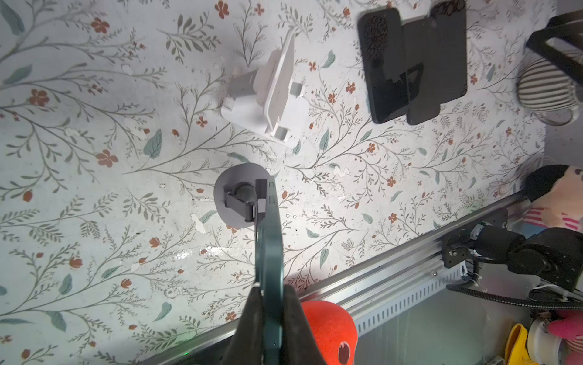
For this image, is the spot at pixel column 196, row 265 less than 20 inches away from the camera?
Yes.
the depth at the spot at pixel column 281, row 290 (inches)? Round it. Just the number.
3
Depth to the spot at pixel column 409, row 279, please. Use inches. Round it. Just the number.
16
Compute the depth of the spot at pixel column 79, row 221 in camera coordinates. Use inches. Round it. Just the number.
9
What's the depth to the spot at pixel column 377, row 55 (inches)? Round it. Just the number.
12
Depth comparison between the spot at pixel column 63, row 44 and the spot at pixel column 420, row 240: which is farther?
spot at pixel column 420, row 240
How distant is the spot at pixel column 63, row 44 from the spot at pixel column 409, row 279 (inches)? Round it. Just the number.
24
